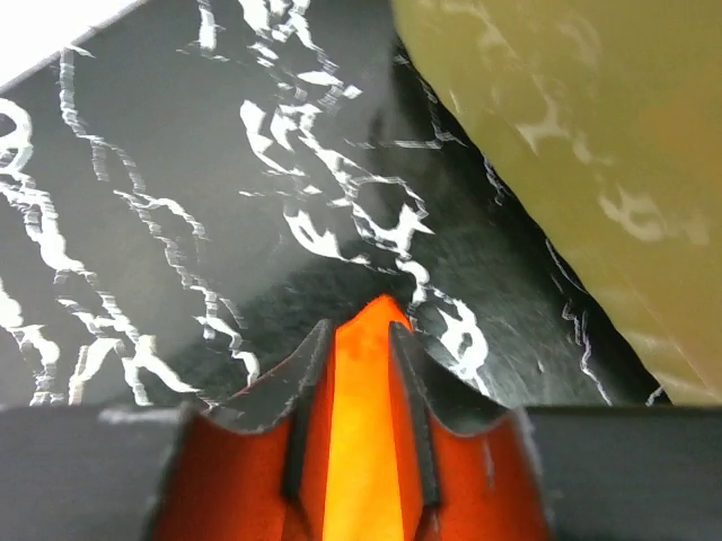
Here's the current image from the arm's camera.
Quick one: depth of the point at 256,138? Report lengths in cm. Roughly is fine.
19
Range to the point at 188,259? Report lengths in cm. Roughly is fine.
19
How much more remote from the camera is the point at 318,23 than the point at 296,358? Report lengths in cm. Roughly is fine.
9
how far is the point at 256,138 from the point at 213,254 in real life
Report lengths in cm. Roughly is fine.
5
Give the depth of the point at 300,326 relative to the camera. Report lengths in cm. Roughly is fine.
19
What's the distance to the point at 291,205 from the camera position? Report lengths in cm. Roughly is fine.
19
